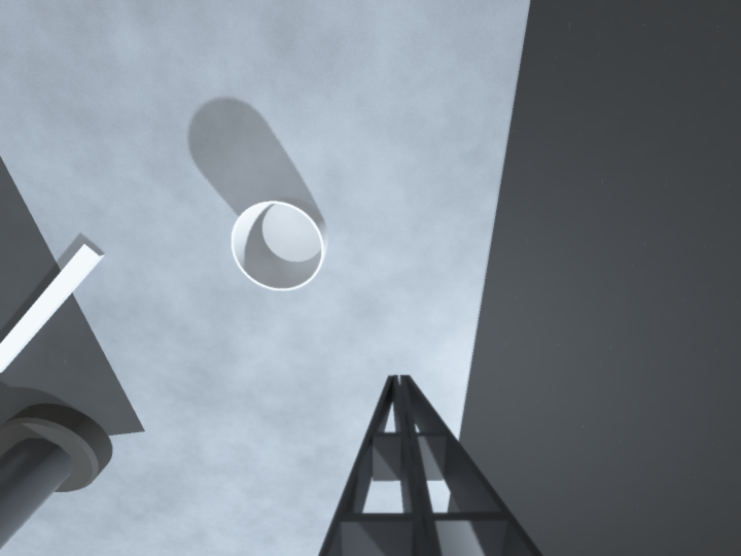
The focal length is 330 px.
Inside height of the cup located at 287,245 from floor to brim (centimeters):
4.2
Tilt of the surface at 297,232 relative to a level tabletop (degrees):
0
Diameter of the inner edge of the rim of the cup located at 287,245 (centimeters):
5.2
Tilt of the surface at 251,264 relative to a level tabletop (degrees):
88
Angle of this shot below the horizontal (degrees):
69
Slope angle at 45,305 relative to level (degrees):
0
